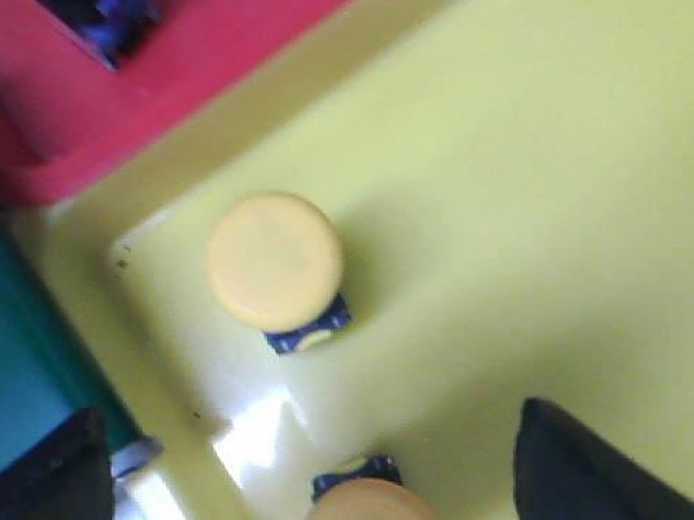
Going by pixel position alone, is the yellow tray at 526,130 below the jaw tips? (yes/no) No.
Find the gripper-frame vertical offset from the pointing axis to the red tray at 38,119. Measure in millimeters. Up: 26mm.
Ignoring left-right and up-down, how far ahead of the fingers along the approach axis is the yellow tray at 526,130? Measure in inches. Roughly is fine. Roughly 7in.
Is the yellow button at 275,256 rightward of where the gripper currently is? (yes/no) No.
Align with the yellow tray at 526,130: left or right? Right.
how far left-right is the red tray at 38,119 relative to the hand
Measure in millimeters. Left: 113mm.
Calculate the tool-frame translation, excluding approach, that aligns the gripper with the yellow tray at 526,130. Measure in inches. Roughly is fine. Right: 3in, up: 1in.
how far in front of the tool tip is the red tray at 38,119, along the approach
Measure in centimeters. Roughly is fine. Roughly 19cm.
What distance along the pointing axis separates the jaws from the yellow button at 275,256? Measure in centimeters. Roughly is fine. Roughly 8cm.
